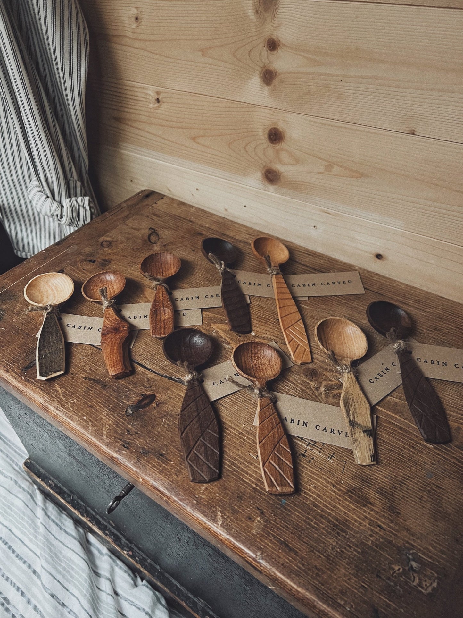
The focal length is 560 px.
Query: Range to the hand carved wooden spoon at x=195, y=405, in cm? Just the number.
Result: 46
